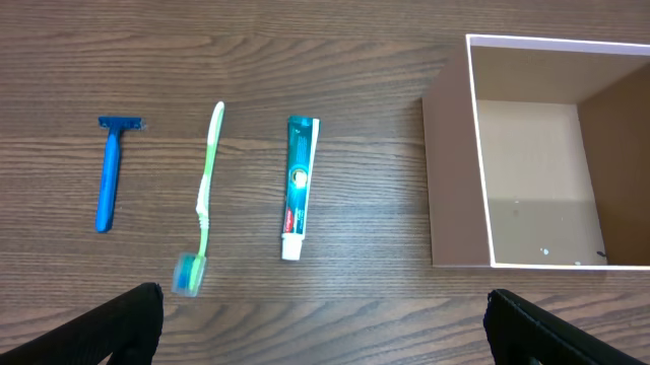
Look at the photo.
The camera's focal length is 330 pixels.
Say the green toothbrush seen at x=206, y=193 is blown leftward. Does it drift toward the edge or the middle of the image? the edge
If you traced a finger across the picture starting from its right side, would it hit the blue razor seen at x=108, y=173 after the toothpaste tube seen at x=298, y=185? yes
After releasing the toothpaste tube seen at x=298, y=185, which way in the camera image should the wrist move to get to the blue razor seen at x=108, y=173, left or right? left
